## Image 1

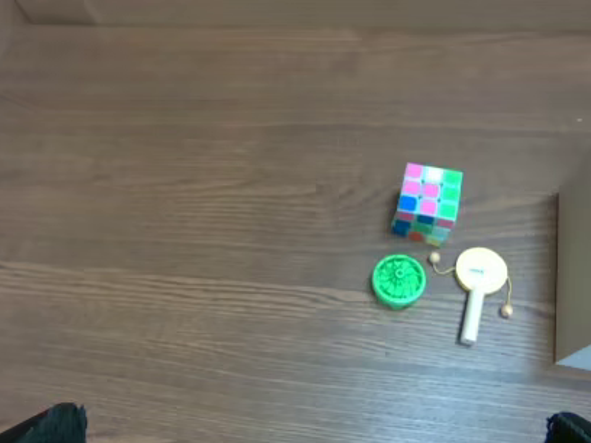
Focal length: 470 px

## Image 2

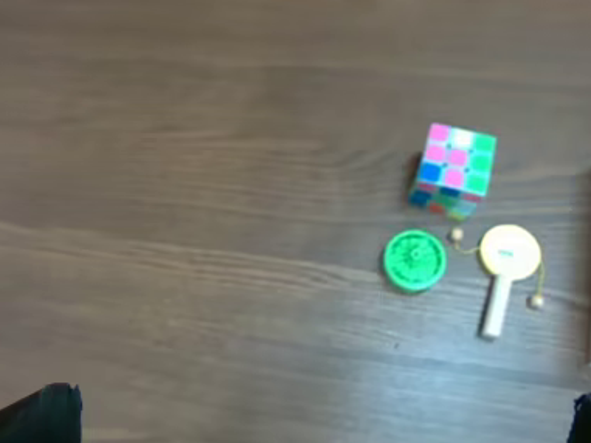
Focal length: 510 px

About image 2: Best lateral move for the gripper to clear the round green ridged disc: left.
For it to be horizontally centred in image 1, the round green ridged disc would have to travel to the left.
